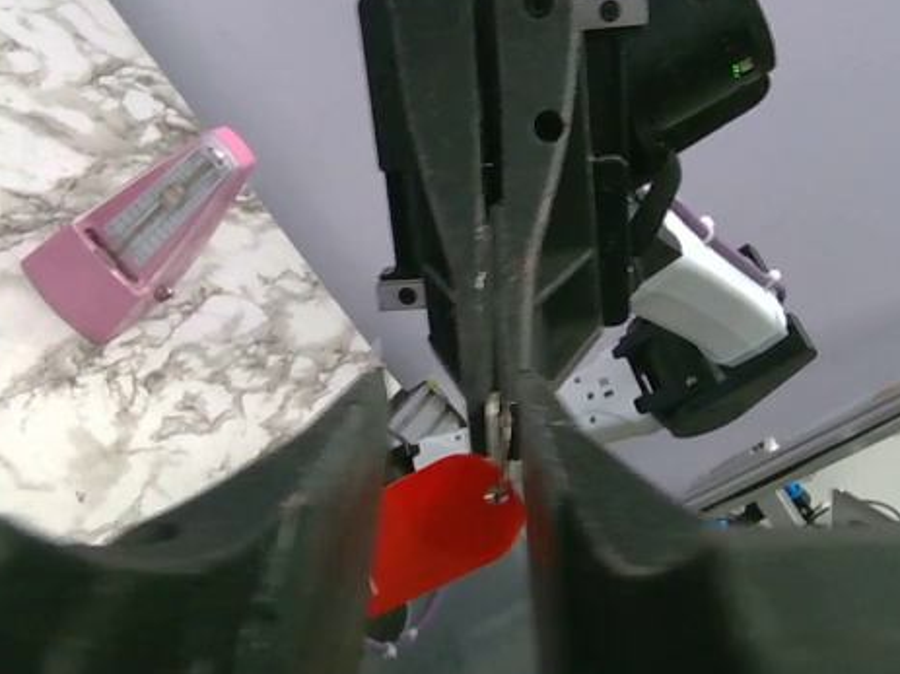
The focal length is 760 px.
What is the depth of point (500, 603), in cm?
85.5
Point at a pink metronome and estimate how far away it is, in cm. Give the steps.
Position in the image: (115, 263)
Edges: (52, 308), (253, 164)
Size in pixels = √((253 − 52)² + (308 − 164)²) = 247 px
True size ≈ 20.7 cm
Depth = focal length × true size / size in pixels = 760 × 20.7 / 247 = 63.7 cm
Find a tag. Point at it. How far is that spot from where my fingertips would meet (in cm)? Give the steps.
Where the fingertips would meet: pixel (452, 392), depth ≈ 14.9 cm
Tag: pixel (444, 531), depth ≈ 14.3 cm
Forward = object depth − fingertip depth = 14.3 − 14.9 = -0.6 cm
Right of the fingertips ≈ -0.1 cm
Down from the fingertips ≈ 2.5 cm
Straight-line distance = √(forward² + right² + down²) = √((-0.6)² + (-0.1)² + 2.5²) = 2.6 cm
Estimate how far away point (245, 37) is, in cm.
90.5
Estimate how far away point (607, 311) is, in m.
0.228
